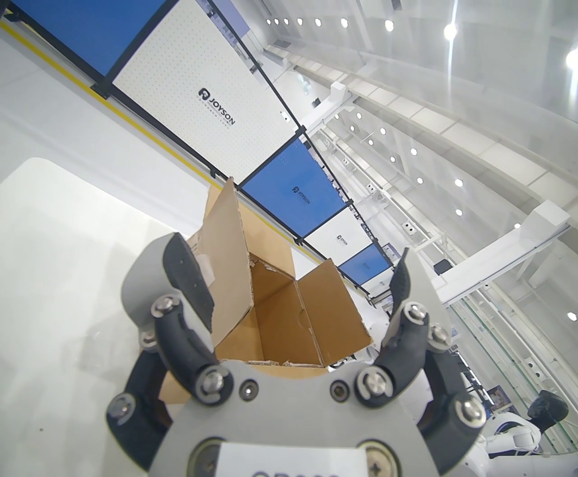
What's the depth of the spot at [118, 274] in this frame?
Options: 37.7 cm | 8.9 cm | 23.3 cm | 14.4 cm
37.7 cm

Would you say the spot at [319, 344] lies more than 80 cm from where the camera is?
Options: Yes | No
No

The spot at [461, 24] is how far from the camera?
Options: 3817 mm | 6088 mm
3817 mm

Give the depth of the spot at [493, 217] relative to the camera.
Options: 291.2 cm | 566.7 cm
566.7 cm

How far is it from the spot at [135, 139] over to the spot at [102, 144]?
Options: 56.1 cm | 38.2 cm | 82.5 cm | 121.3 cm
38.2 cm

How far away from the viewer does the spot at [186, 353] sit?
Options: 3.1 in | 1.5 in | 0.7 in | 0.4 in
3.1 in

